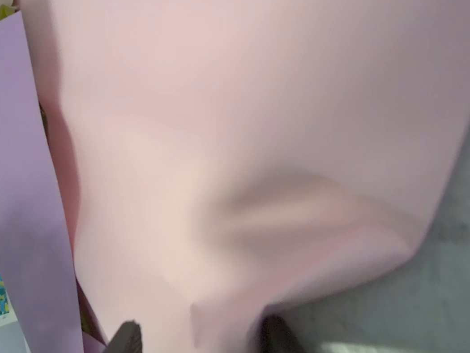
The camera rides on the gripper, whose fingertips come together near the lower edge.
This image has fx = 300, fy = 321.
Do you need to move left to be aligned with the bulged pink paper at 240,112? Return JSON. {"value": false}
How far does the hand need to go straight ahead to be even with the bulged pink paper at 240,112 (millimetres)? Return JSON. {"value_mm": 16}
